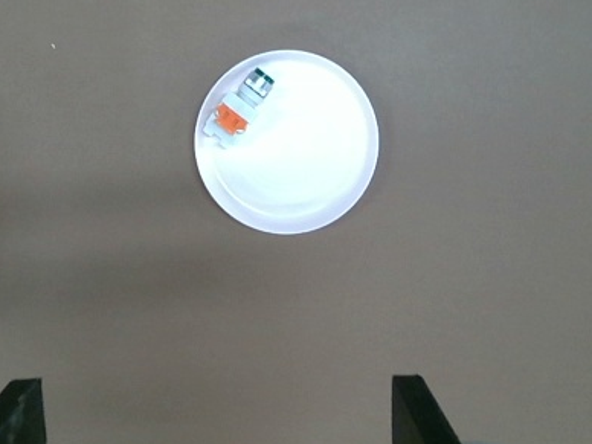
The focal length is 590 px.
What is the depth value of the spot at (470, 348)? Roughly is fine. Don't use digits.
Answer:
sixty-six centimetres
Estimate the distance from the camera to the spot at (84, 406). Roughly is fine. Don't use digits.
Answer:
sixty-five centimetres
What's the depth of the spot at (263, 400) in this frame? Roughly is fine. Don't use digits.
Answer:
sixty-six centimetres
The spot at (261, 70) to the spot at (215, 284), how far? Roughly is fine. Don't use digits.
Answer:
twenty-three centimetres
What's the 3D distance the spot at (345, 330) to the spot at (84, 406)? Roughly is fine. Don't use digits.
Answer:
thirty centimetres
